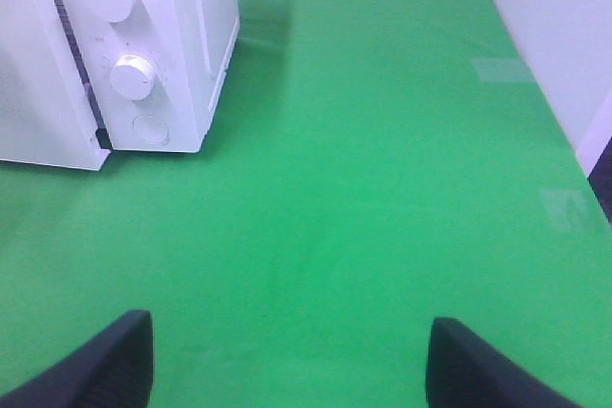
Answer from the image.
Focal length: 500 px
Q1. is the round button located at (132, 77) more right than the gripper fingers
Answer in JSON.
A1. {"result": false}

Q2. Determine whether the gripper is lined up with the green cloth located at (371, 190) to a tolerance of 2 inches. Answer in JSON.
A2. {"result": false}

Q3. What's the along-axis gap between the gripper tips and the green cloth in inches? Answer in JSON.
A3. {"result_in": 14.9}

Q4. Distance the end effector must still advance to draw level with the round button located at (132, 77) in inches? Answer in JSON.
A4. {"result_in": 14.0}

